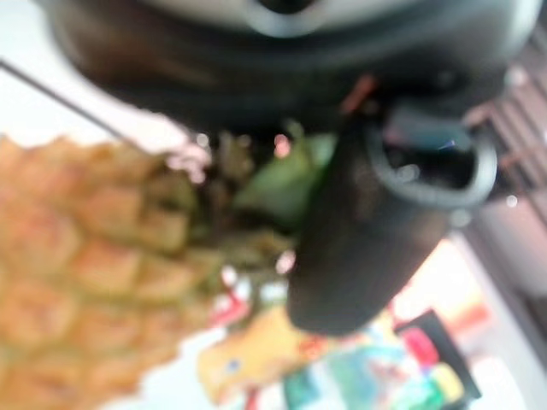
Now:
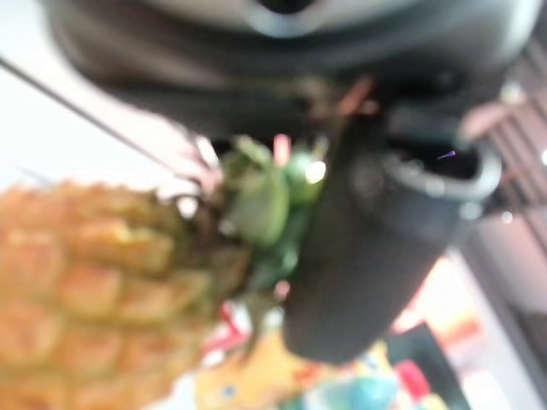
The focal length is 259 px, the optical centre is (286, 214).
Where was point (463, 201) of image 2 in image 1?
on the gripper
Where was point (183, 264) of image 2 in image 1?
moved
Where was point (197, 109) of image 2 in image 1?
on the gripper
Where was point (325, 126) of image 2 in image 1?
on the gripper
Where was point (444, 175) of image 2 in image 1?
on the gripper
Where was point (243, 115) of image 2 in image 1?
on the gripper
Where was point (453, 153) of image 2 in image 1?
on the gripper
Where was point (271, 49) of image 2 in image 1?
on the gripper
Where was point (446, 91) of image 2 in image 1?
on the gripper
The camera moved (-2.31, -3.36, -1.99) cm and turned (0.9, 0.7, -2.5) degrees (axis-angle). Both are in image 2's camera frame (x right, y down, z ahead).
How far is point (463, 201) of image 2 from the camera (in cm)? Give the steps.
Match in image 1: it moves with the camera, so can't triangulate
Estimated depth ≈ 4.9 cm
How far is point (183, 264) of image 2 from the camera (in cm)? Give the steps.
Match in image 1: it moved, so can't triangulate
Estimated depth ≈ 10.3 cm
